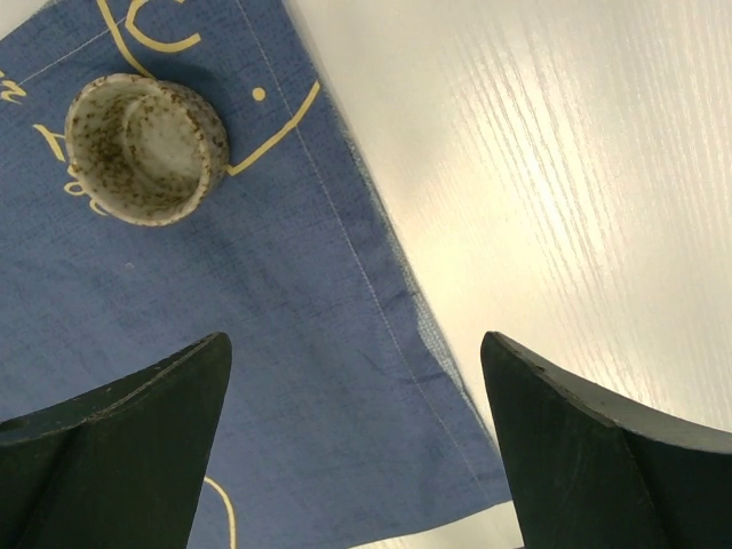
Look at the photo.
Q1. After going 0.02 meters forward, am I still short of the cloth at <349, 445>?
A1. yes

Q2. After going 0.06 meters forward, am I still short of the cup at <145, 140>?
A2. yes

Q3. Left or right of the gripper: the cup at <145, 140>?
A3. Confirmed: left.

